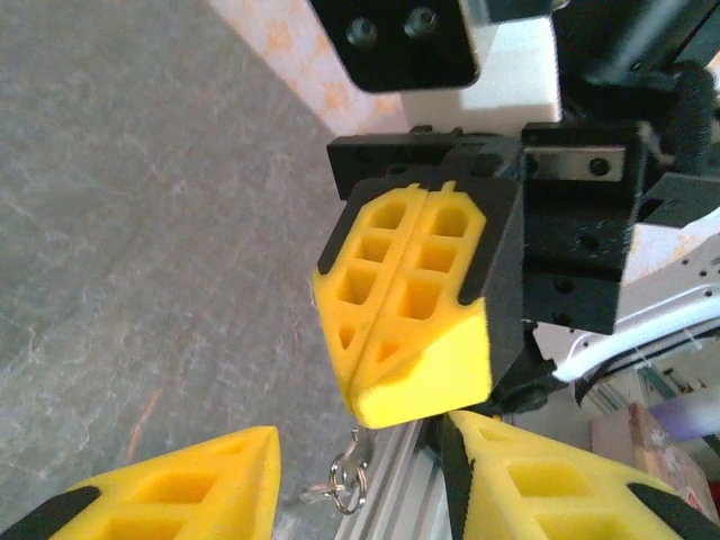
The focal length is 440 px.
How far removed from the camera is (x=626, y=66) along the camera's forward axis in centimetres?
16.9

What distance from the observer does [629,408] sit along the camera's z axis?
2.366ft

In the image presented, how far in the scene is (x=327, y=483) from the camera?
0.39 metres

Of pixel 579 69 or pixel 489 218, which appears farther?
pixel 579 69

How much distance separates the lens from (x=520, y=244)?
123 mm

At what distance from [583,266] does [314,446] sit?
0.33 m

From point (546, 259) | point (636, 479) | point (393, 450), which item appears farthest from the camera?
point (393, 450)

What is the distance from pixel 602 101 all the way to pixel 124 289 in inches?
14.25

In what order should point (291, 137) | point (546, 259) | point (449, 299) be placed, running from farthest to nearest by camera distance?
point (291, 137)
point (546, 259)
point (449, 299)

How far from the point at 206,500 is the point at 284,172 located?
1.882 ft

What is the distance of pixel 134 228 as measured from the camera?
0.41 m

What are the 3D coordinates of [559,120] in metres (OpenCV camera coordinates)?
(0.064, -0.047, 0.137)

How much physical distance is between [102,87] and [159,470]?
0.53 metres

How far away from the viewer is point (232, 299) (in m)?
0.43

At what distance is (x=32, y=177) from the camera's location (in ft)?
1.22

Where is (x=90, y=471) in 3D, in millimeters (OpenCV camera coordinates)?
(-173, 132, 287)

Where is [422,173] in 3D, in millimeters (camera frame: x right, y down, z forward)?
(21, -30, 136)

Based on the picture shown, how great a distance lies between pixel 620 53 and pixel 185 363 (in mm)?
354

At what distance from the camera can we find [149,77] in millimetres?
536

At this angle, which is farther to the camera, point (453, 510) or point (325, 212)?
point (325, 212)

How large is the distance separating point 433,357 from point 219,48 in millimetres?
713

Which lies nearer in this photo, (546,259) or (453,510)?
(453,510)

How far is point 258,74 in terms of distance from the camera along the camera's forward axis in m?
0.70
